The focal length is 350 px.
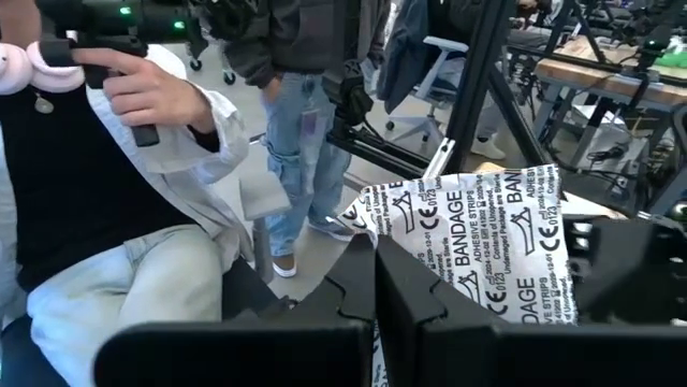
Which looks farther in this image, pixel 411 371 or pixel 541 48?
pixel 541 48

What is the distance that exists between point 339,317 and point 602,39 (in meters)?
2.11

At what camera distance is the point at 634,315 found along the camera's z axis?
0.14m

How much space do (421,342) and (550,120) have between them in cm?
192.9

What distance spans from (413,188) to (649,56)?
6.209ft

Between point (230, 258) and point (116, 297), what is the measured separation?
24.7 cm

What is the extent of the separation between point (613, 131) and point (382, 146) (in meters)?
2.75

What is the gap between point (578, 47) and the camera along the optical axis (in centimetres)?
163.4

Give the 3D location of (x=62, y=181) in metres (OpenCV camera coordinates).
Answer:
(-0.482, -0.018, 0.596)

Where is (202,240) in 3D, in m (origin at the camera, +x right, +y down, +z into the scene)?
(-0.281, 0.098, 0.701)

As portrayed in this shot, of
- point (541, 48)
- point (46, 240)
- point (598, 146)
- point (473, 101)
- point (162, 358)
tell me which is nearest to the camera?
point (162, 358)

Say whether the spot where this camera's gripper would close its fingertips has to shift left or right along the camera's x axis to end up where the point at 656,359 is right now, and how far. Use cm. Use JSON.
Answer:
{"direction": "right", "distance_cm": 2.0}

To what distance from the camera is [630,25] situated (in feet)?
5.10

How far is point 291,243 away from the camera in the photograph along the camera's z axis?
152.8 centimetres

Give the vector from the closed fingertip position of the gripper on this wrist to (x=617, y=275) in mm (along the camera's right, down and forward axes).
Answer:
(107, 17, 38)

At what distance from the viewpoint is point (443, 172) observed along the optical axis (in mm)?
606

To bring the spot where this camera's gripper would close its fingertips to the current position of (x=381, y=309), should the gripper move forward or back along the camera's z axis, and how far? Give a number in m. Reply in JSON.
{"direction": "back", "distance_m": 0.021}

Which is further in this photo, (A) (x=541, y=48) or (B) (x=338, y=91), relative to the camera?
(A) (x=541, y=48)

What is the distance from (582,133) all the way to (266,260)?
2796mm

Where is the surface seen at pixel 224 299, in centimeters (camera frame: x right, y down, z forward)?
(-25.0, 23.0, 74.2)

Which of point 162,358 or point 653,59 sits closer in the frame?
point 162,358

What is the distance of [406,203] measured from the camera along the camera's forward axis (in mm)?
105

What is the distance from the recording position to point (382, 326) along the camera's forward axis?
0.09 meters

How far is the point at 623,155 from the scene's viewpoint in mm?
2416

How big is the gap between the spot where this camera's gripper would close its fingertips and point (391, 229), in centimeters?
0.9

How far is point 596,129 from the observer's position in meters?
2.67

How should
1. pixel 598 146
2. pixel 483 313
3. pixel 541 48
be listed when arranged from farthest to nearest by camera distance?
pixel 598 146, pixel 541 48, pixel 483 313
